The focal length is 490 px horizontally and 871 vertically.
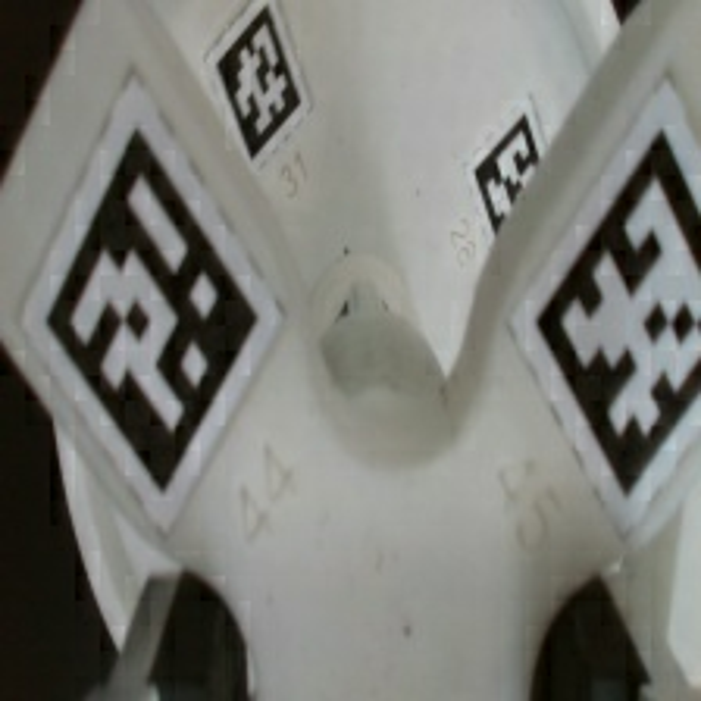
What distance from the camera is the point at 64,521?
0.601ft

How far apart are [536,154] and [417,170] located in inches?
1.63

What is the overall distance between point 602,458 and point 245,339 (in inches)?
1.89

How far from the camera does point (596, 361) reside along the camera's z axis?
0.064 m

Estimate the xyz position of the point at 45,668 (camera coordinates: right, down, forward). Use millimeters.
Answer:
(-119, 70, 190)

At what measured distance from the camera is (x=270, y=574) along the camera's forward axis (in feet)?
0.228

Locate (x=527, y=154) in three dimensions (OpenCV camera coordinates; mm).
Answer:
(60, -37, 172)

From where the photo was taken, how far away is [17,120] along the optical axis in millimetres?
164

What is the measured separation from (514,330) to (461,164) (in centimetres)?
11.5

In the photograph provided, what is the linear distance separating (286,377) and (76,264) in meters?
0.026

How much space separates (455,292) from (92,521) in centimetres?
13.7

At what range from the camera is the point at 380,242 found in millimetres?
174

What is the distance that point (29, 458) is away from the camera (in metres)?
0.179

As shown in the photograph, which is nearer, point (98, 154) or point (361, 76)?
point (98, 154)

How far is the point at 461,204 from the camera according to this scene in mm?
174

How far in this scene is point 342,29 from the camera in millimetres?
164

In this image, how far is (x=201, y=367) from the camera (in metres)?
0.063

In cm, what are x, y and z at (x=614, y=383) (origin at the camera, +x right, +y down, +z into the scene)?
(3.4, 0.3, 6.4)

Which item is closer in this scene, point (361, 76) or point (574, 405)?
point (574, 405)

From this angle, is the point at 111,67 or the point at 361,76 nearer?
the point at 111,67
